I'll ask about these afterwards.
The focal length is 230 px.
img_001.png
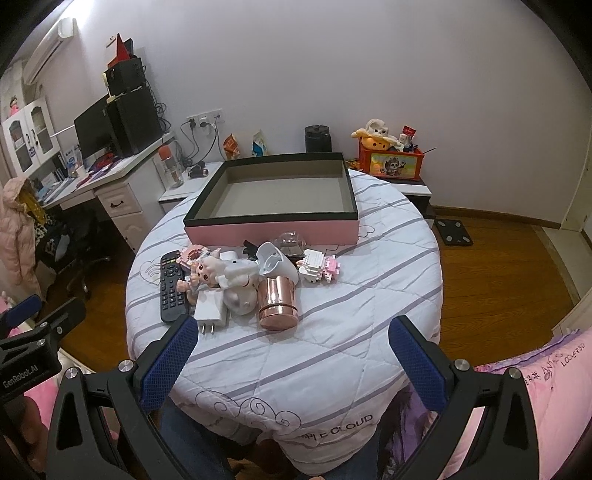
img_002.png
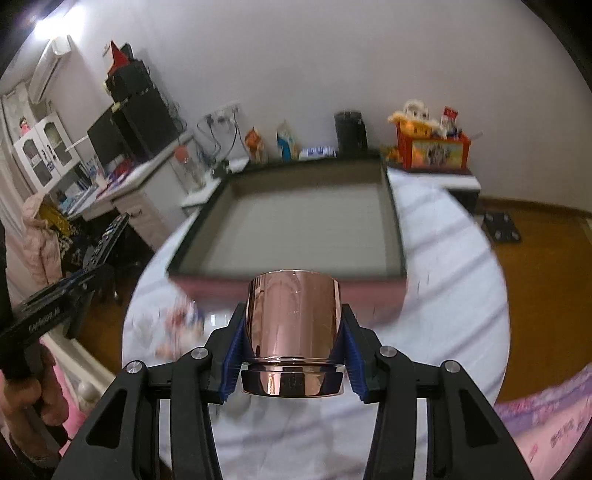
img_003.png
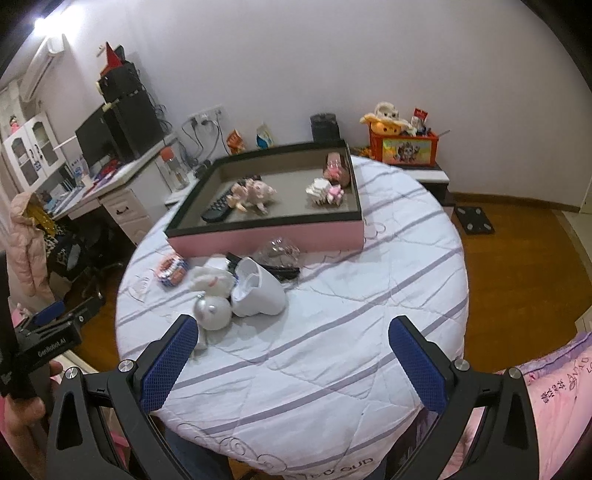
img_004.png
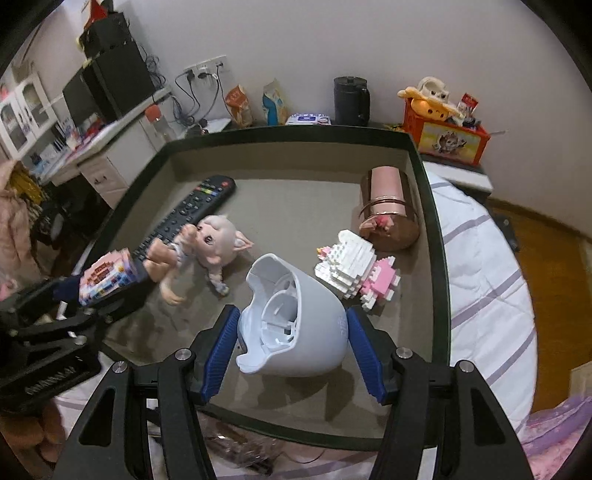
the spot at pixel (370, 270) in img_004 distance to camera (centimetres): 13.8
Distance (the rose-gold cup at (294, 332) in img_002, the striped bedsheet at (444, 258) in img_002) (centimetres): 23.0
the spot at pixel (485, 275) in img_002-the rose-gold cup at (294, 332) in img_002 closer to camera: rose-gold cup at (294, 332) in img_002
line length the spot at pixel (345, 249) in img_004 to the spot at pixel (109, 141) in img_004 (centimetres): 101.6
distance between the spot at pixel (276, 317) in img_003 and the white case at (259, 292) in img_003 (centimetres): 3.9
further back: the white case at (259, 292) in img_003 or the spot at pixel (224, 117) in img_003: spot at pixel (224, 117) in img_003
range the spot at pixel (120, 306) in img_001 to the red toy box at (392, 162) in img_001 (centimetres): 183.3
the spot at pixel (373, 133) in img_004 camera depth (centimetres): 18.1
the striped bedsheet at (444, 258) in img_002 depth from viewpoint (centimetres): 22.6
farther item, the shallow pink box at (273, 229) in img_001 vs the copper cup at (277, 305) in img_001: shallow pink box
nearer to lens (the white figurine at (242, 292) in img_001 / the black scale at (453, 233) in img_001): white figurine
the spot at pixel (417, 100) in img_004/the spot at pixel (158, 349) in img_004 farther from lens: spot at pixel (417, 100) in img_004
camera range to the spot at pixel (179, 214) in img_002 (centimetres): 110.6
